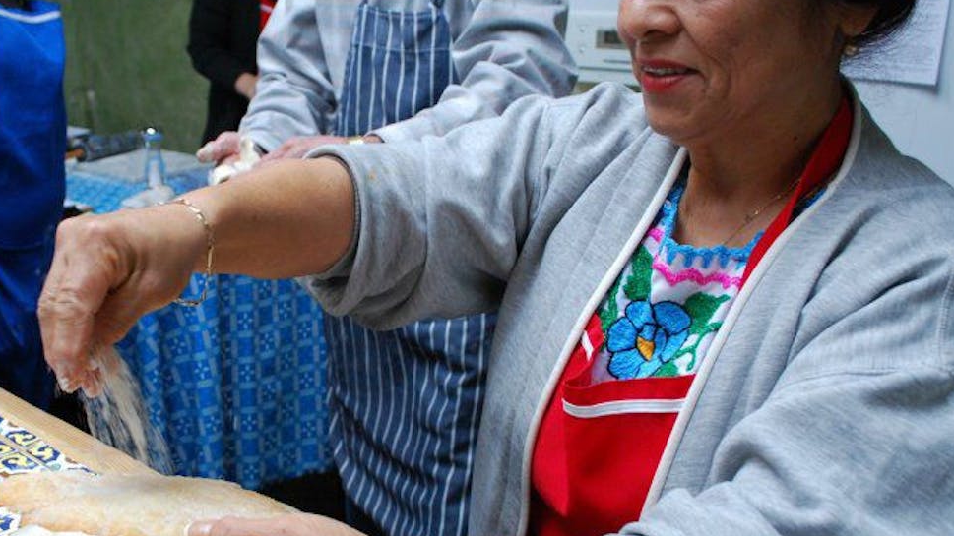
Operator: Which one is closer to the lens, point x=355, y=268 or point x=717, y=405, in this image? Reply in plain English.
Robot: Point x=717, y=405, it seems.
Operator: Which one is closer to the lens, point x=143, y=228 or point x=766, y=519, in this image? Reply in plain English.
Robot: Point x=766, y=519, it seems.
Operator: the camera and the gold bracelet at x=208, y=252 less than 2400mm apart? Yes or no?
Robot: Yes
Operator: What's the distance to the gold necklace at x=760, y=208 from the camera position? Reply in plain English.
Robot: Roughly 1063mm from the viewpoint.
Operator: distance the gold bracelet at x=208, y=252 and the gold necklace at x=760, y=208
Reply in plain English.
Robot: About 390mm, straight-line.
